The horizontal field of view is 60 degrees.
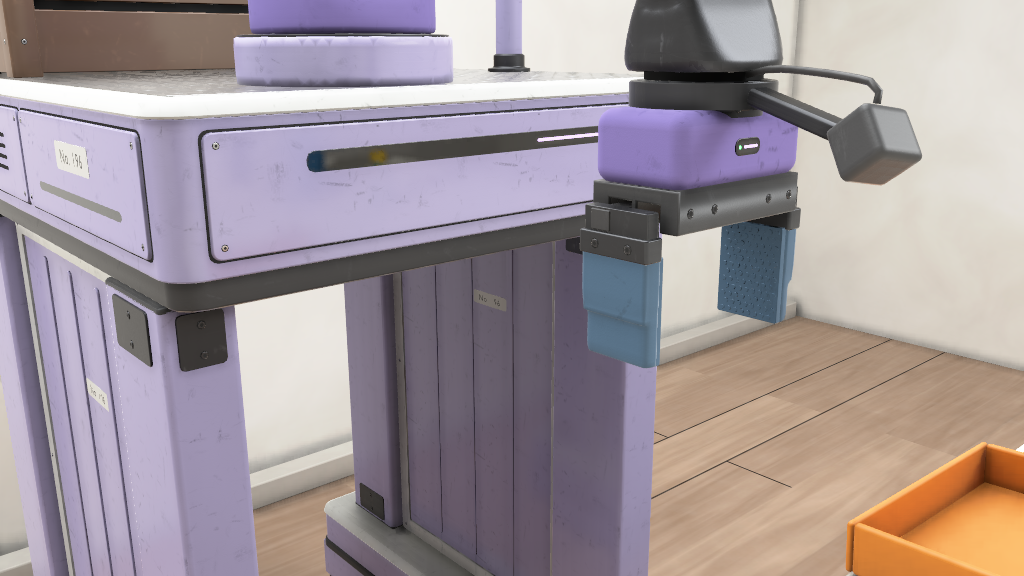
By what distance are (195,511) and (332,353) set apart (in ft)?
4.724

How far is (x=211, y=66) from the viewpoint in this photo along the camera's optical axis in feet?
3.505

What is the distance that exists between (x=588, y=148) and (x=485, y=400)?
20.52 inches

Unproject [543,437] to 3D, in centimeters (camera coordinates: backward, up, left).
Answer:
(-118.2, -19.8, -4.2)

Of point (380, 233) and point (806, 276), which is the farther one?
point (806, 276)

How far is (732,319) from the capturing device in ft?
10.143

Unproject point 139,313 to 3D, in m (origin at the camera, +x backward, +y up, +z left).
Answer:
(-0.670, -0.019, 0.280)

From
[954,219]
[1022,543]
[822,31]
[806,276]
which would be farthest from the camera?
[806,276]

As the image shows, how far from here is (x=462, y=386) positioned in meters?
1.302

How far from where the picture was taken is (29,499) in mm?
1151

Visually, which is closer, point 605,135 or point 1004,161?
point 605,135

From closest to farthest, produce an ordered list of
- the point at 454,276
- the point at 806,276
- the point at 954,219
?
the point at 454,276 < the point at 954,219 < the point at 806,276

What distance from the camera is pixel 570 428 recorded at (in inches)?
43.40

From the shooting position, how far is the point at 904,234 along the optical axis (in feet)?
9.742

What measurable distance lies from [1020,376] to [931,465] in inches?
31.51

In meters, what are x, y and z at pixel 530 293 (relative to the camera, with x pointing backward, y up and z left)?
(-1.150, -0.007, -0.024)

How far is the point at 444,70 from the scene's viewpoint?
765 mm

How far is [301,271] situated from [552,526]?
623 mm

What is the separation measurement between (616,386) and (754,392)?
66.57 inches

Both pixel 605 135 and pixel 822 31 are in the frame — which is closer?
pixel 605 135

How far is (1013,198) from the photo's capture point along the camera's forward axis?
2.696 metres

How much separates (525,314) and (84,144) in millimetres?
606

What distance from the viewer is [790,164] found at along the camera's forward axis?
44.2cm
